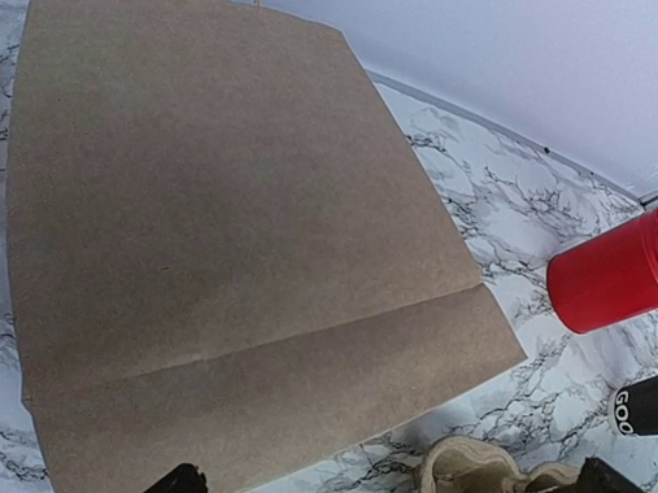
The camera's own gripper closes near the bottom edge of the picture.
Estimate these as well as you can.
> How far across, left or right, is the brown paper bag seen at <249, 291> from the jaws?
Left 6.2 cm.
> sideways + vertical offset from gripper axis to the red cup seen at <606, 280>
Right 23.5 cm / down 10.8 cm.
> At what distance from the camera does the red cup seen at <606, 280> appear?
About 42.9 cm.
